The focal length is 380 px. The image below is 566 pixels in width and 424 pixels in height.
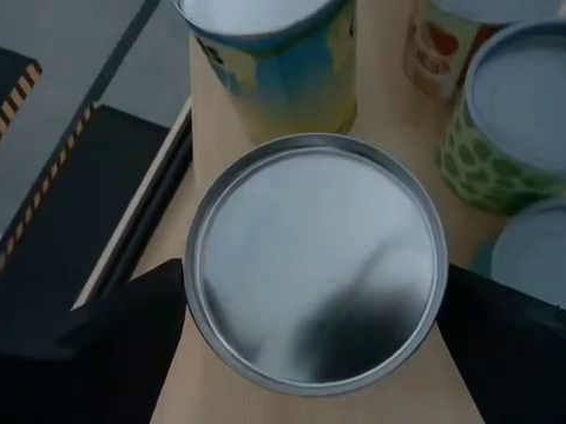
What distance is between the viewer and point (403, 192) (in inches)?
3.83

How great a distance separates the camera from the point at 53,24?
172.1cm

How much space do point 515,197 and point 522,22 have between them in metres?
0.068

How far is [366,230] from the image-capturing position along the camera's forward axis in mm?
96

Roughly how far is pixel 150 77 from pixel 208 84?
1456 millimetres

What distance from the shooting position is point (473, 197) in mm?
179

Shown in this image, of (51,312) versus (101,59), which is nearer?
(51,312)

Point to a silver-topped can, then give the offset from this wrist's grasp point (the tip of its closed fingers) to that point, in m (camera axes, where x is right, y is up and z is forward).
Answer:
(314,265), offset (-0.002, 0.007, -0.014)

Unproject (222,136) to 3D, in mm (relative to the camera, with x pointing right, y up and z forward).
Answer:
(-36, 45, 227)

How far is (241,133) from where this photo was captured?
0.225 metres

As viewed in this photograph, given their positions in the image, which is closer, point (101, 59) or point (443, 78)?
point (443, 78)

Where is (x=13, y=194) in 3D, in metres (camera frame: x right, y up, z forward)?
(-1.053, 0.067, 1.476)

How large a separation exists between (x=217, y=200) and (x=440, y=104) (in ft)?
0.514

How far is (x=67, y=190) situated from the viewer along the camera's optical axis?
1.435 meters

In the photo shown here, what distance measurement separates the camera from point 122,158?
143.2 centimetres

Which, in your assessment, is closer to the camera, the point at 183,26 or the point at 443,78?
the point at 443,78

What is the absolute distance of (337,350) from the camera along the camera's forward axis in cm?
8.8

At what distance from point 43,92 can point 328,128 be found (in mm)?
1822
